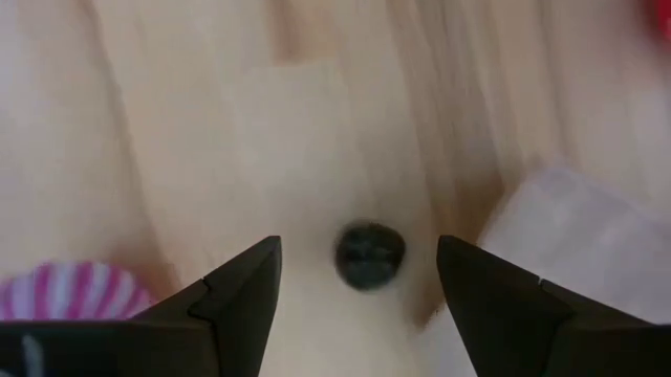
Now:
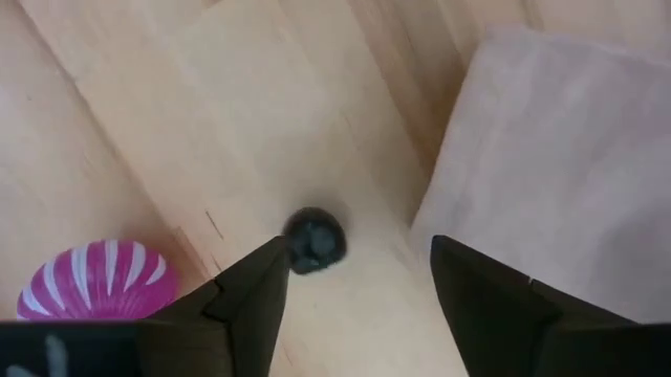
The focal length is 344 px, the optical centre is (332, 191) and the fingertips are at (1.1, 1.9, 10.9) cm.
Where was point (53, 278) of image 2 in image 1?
[27, 295]
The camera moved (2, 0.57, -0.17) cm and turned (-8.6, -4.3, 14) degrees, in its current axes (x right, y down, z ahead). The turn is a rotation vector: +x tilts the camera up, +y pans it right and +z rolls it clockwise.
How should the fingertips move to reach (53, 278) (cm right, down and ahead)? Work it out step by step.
Same point in image 1: (27, 295)
Lens distortion: small
Corrected for the turn = (27, 295) rotated by (8.6, 4.3, -14) degrees = (106, 297)
Parallax in x = 106 - 53 = 53 px
Pixels from centre = 106 - 332 = -226 px
Depth = (focal length * move right - pixels from centre * move ahead) / parallax = (344 * 2 - (-226) * (-0.17)) / 53 = (688 - 38.42) / 53 = 649.58 / 53 = 12.3 cm
Right of the camera = (x - centre x) * depth / focal length = (53 - 332) * 12.3 / 344 = -10.0 cm
Down from the camera = (y - centre y) * depth / focal length = (278 - 191) * 12.3 / 344 = 3.1 cm
From the fingertips = (right, down, depth) - fingertips = (-10.0, 3.1, 12.3) - (1.1, 1.9, 10.9) = (-11.1, 1.2, 1.4) cm
Is that point where the fingertips would close? no
